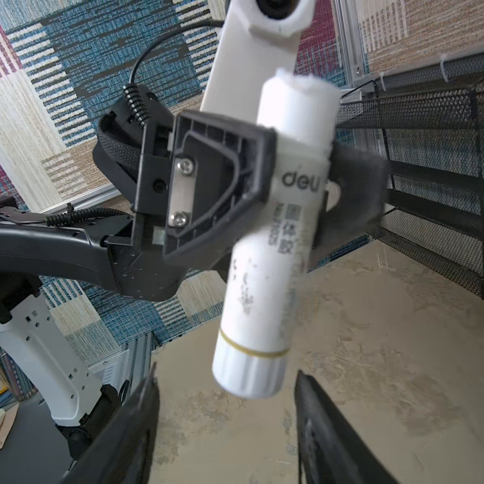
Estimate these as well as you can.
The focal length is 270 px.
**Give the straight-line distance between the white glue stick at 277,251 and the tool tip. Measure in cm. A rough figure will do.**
approx. 5 cm

